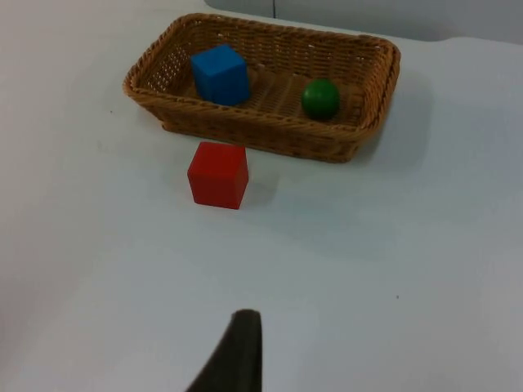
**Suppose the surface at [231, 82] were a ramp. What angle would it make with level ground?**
88 degrees.

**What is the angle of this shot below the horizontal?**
48 degrees.

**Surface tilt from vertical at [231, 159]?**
89 degrees.

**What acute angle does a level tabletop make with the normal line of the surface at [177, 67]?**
22 degrees.

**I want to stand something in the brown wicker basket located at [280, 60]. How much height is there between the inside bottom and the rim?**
5 cm.

